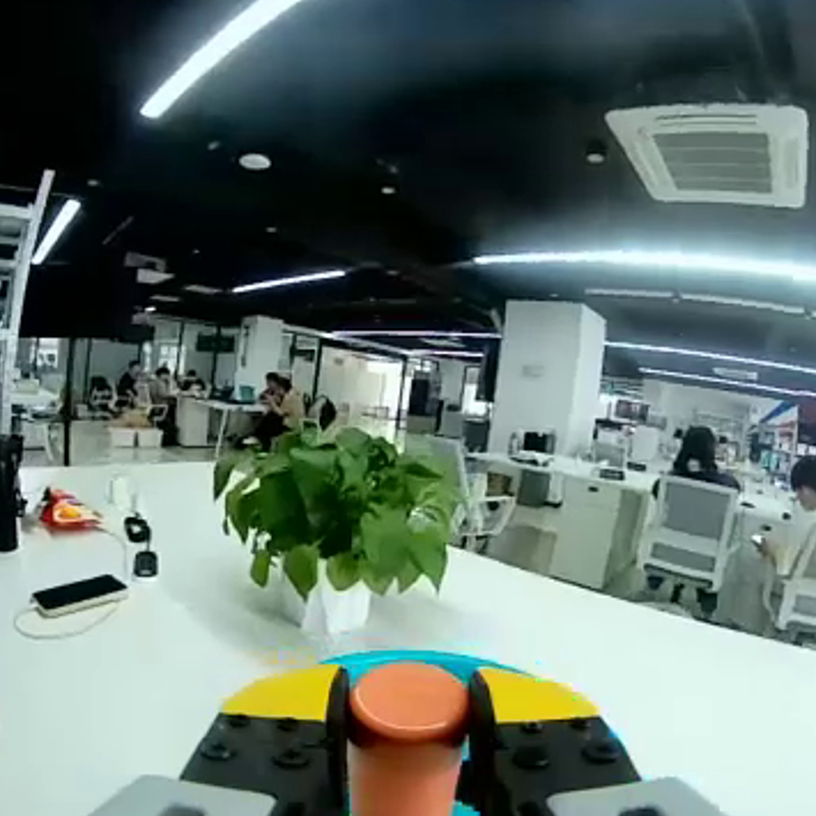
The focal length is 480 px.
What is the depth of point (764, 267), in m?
2.682
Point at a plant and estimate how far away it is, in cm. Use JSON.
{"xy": [343, 502], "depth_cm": 62.7}
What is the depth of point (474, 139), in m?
2.396
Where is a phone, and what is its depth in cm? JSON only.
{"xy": [99, 591], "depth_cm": 65.0}
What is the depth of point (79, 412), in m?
5.965
